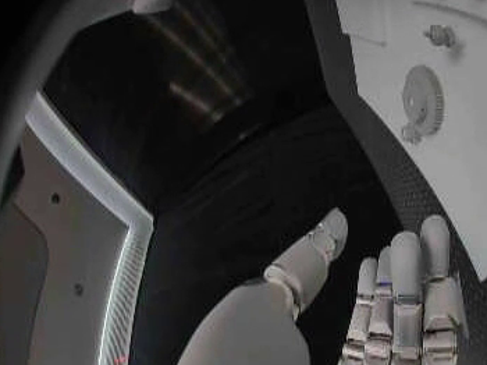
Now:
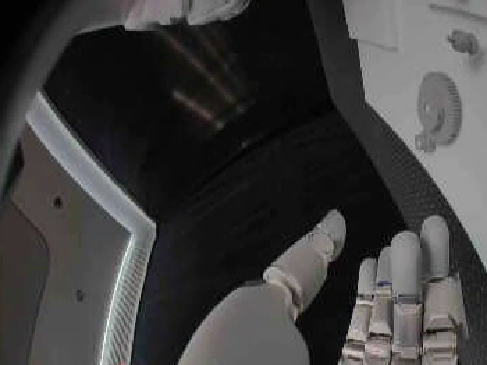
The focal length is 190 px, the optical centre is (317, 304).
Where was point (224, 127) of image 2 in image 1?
[222, 119]
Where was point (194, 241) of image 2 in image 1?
[191, 234]
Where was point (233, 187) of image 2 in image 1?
[230, 180]
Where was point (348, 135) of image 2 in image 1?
[345, 128]
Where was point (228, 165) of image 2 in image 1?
[226, 157]
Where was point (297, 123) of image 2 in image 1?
[294, 115]
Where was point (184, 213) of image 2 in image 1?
[181, 207]
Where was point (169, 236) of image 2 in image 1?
[166, 229]
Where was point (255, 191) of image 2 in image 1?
[252, 184]
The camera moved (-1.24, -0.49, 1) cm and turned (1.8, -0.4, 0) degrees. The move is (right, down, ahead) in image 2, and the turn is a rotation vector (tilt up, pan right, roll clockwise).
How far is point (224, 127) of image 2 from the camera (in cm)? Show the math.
Match in image 1: (222, 119)
Lens distortion: too large to triangulate
Depth ≈ 142.4 cm
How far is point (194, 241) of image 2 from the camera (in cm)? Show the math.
Match in image 1: (191, 234)
Lens distortion: too large to triangulate
Depth ≈ 142.4 cm
